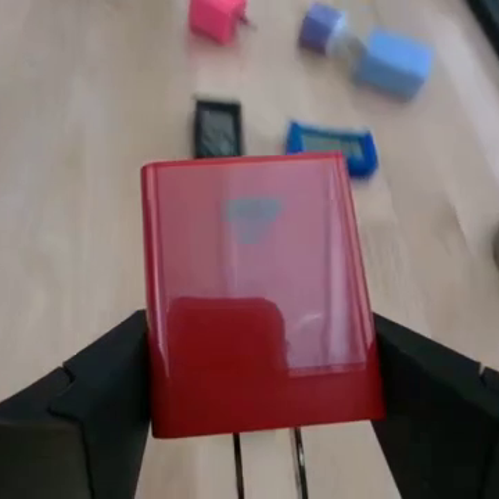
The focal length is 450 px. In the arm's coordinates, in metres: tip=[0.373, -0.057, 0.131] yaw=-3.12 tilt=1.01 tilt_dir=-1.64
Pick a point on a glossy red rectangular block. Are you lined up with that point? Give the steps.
Glossy red rectangular block: pixel (258, 284)
Spot straight below the gripper: (255, 325)
Offset right in the picture ~ -0.004 m
Offset up in the picture ~ -0.005 m (measured parallel to the ground, though from here the point appears above the landing spot)
Picture right, in the arm's axes = (cos(yaw), sin(yaw)) = (cos(-3.12), sin(-3.12)) = (-1.000, -0.022)
Picture up, in the arm's axes = (-sin(yaw), cos(yaw)) = (0.022, -1.000)
Move = offset right * picture right + offset up * picture up = -0.004 * (-1.000, -0.022) + (-0.005) * (0.022, -1.000) = (0.004, 0.005) m
Goal = tip + move = (0.373, -0.057) + (0.004, 0.005) = (0.377, -0.052) m
Distance to move = sqrt(0.004**2 + 0.005**2) = 0.006 m
Lined up (within 0.02 m)? 0.006 < 0.02, so yes
